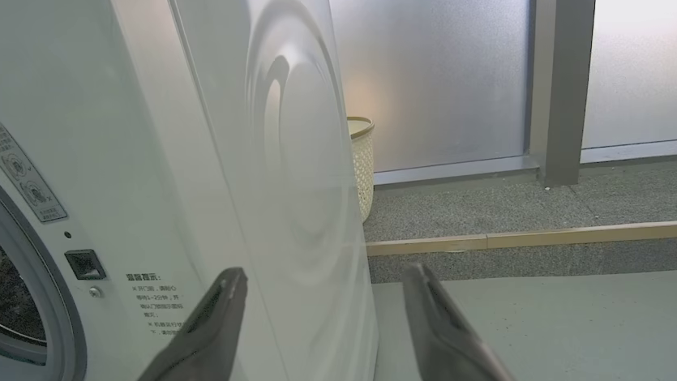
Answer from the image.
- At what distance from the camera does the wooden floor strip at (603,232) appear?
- approximately 89cm
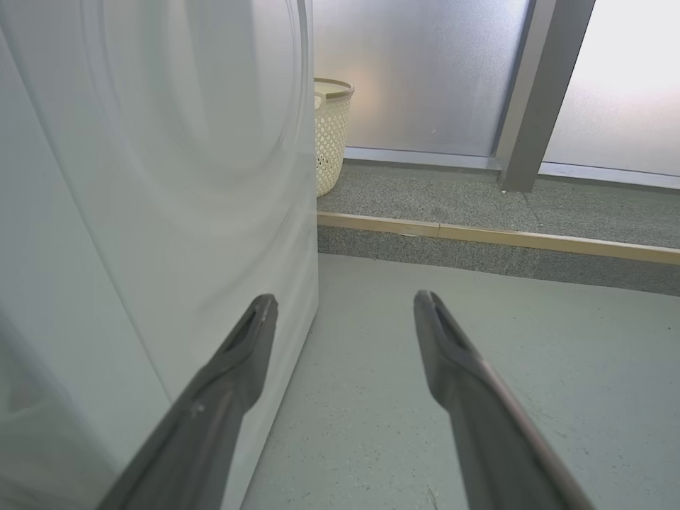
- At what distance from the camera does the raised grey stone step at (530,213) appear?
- approximately 89cm
